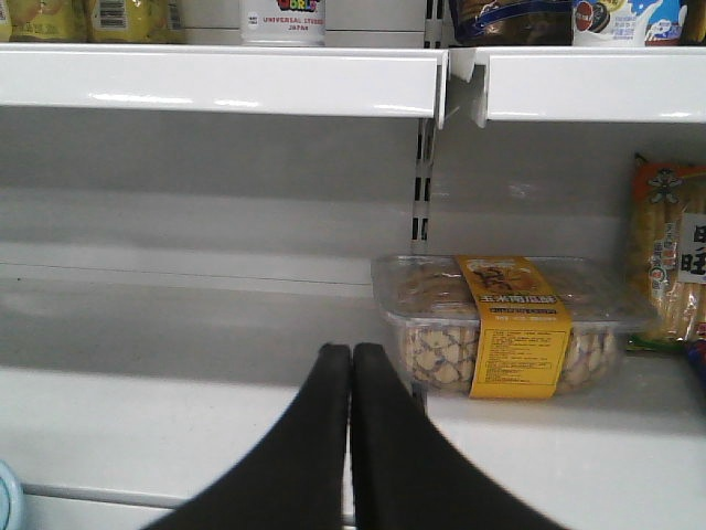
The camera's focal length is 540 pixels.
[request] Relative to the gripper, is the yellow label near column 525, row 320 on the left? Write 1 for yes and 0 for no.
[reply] 0
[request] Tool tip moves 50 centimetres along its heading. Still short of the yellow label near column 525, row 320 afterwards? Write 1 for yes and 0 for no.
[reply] 0
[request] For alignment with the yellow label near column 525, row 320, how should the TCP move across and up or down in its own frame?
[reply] right by 14.5 centimetres and down by 14.6 centimetres
